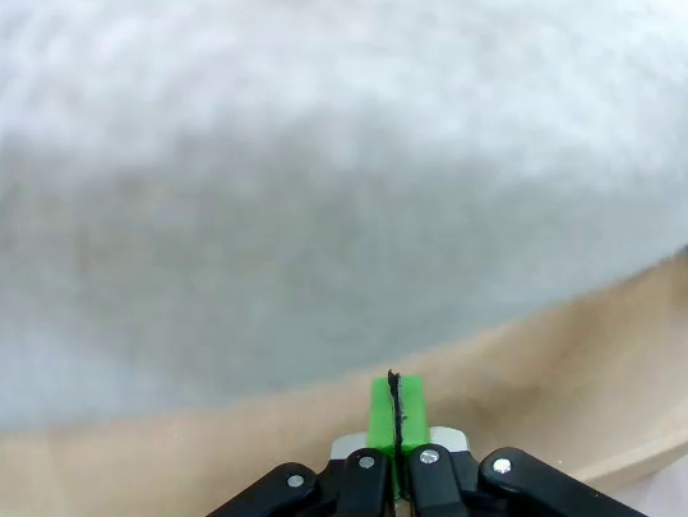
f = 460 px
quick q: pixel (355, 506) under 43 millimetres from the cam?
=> No
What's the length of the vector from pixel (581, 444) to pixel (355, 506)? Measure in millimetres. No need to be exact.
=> Roughly 210 millimetres.
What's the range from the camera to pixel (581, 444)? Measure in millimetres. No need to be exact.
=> About 234 millimetres from the camera.
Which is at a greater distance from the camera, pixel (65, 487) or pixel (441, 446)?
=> pixel (65, 487)
